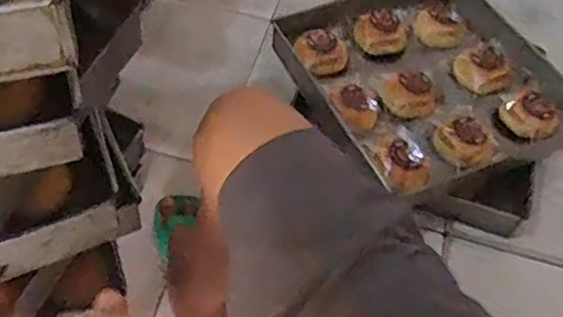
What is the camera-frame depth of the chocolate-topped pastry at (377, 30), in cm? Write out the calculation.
Opposite edges: (352, 33), (408, 33)
Real size across the view ≈ 10.4 cm
Size in pixels = 408 - 352 = 56 px
Focal length ≈ 640 px
Depth = focal length * real size / size in pixels = 640 * 10.4 / 56 = 118.9 cm
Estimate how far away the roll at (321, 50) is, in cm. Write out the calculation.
Opposite edges: (293, 50), (349, 50)
Real size across the view ≈ 10.1 cm
Size in pixels = 349 - 293 = 56 px
Depth = focal length * real size / size in pixels = 640 * 10.1 / 56 = 115.4 cm
